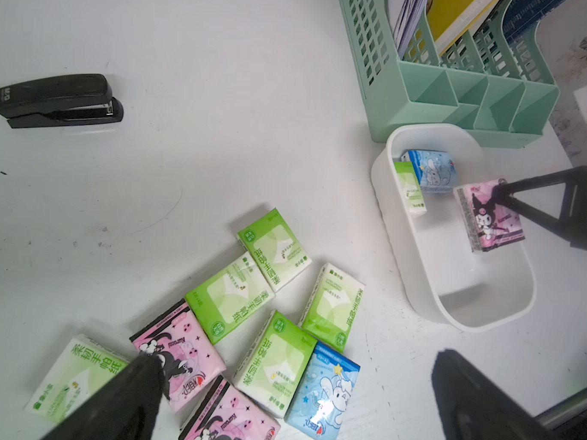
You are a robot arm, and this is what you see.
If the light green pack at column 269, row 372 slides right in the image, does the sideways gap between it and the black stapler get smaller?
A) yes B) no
B)
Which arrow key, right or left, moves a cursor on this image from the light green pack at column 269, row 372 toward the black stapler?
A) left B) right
A)
